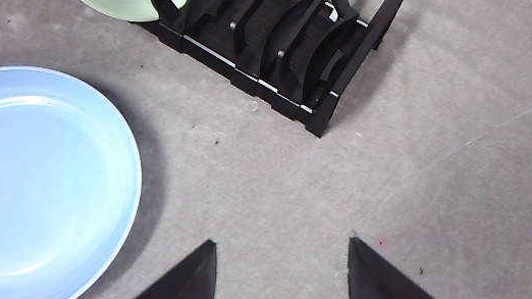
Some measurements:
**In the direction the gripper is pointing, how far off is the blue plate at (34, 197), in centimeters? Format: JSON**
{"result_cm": 21.0}

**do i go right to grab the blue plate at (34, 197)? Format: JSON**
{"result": false}

